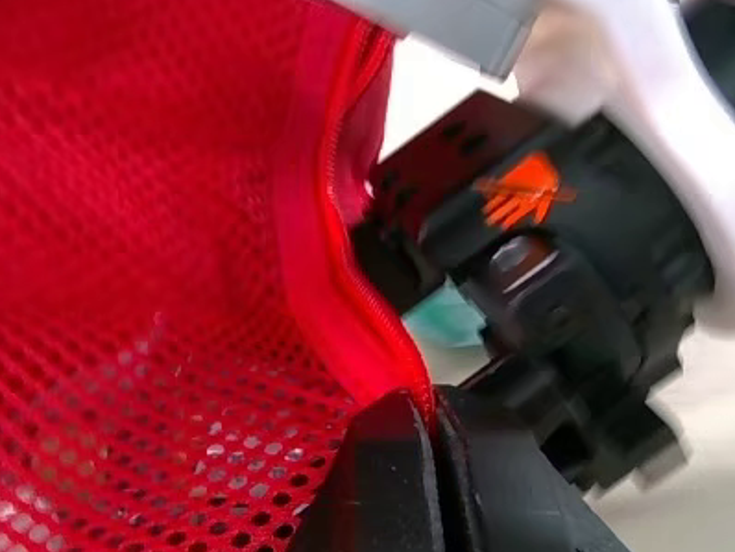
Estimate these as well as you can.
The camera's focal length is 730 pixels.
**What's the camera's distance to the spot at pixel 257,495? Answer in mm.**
107

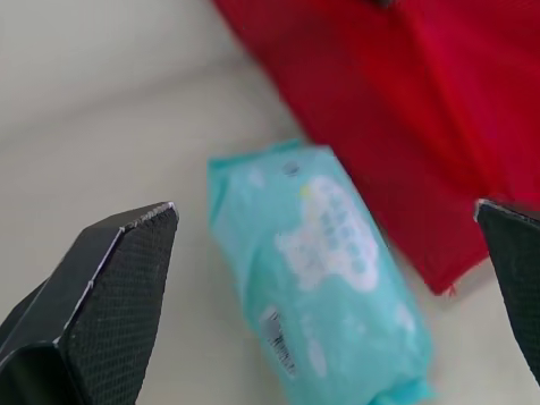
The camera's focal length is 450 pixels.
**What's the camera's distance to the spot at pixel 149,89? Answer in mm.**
182

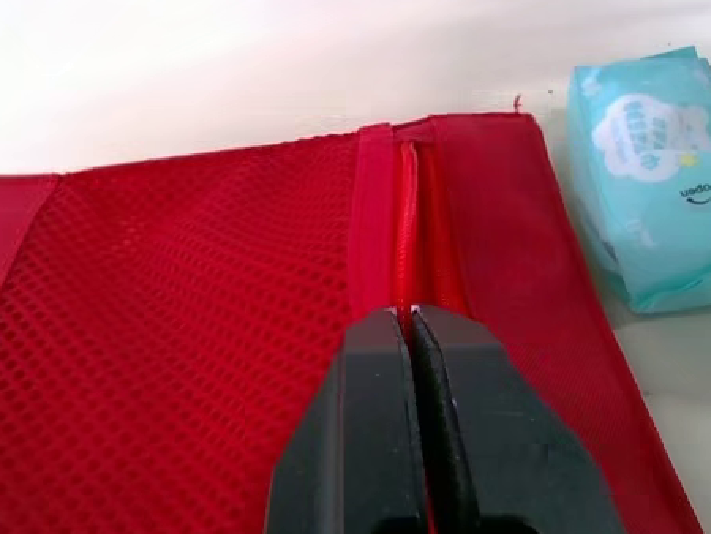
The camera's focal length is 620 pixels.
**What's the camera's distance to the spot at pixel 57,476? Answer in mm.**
127

